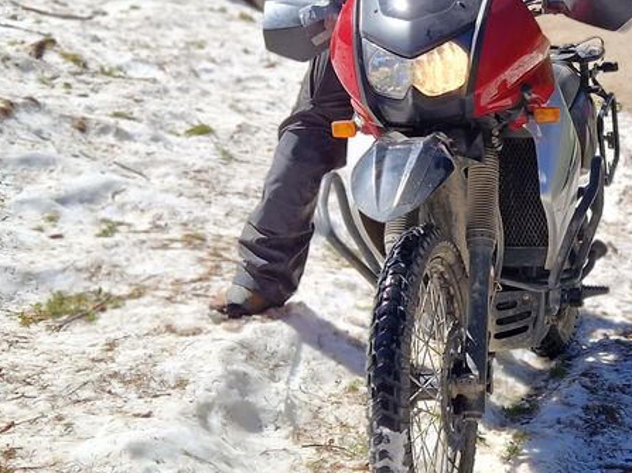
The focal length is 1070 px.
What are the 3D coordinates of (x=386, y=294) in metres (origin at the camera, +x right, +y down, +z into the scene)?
(0.16, 0.13, 2.43)

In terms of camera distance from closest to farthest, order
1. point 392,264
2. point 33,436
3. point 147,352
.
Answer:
point 392,264 < point 33,436 < point 147,352

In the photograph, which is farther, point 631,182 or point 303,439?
point 631,182

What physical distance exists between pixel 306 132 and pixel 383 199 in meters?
1.38

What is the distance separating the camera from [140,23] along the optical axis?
780cm

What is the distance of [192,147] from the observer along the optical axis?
19.4 feet

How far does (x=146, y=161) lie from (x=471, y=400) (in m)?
3.24

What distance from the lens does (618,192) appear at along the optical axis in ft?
19.2

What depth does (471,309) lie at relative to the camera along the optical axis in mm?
2737

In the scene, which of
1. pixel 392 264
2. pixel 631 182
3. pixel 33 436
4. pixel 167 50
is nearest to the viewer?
pixel 392 264

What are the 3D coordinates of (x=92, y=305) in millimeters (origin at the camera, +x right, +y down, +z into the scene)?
(-779, 241, 4158)

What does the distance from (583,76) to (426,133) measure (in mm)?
1109

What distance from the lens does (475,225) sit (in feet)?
9.13

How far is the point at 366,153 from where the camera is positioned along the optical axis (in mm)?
2570

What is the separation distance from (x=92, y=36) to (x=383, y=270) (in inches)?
205

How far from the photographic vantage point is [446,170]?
2.49 meters

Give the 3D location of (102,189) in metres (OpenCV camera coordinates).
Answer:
(-0.93, -0.22, 5.11)

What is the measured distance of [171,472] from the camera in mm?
3044

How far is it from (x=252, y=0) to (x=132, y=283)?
724 cm

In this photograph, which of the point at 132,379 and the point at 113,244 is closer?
the point at 132,379

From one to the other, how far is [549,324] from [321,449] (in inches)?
31.4

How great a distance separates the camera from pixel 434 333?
8.92 feet

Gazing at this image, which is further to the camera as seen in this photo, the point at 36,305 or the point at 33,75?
the point at 33,75
